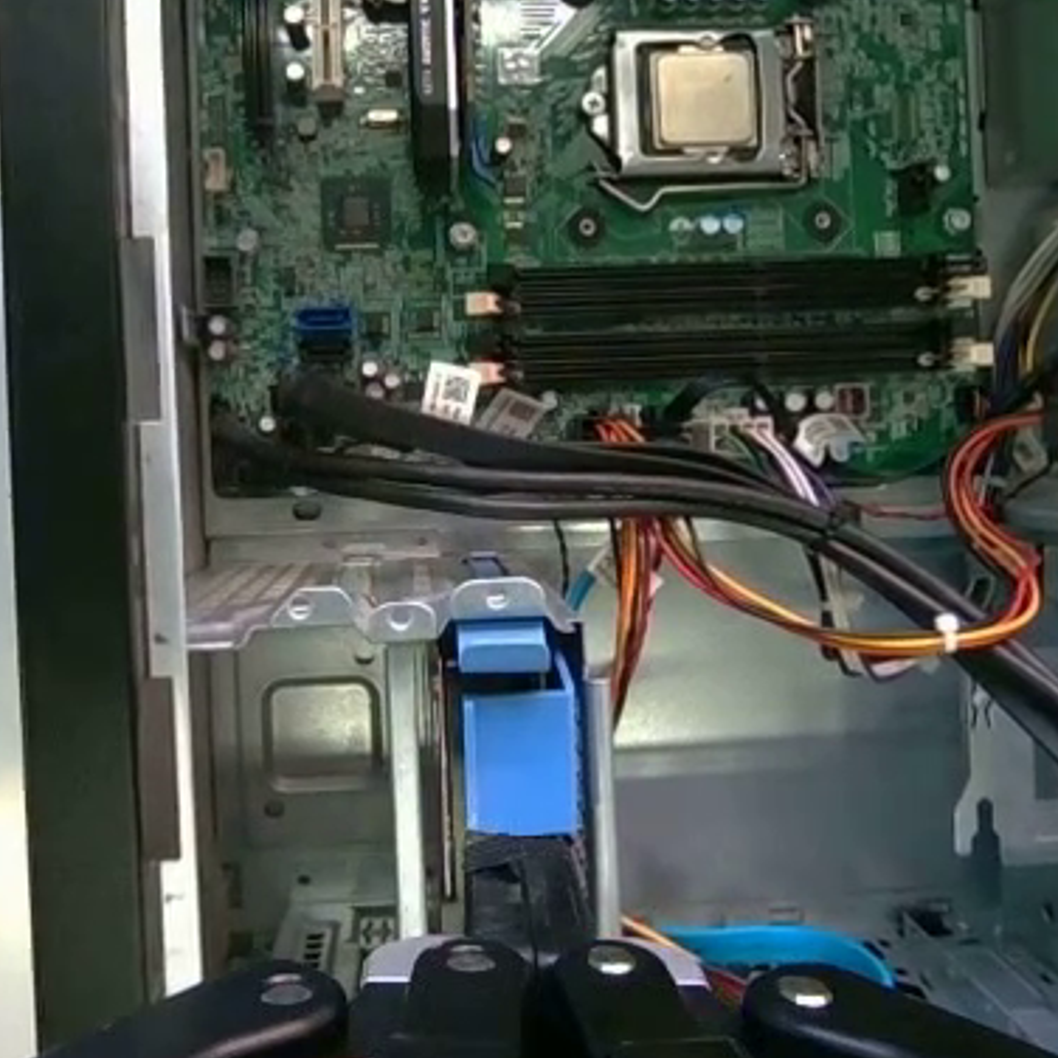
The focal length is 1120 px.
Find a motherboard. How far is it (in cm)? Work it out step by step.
Pixel: (581, 43)
Edge pixels: (201, 113), (969, 113)
Apparent span = 969 - 201 = 768 px
Real span ≈ 24.2 cm
Distance = focal length × real span / apparent span = 1120 × 24.2 / 768 = 35.3 cm
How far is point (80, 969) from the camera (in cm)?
18.4
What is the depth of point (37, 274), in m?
0.185
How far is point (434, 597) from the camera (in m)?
0.208
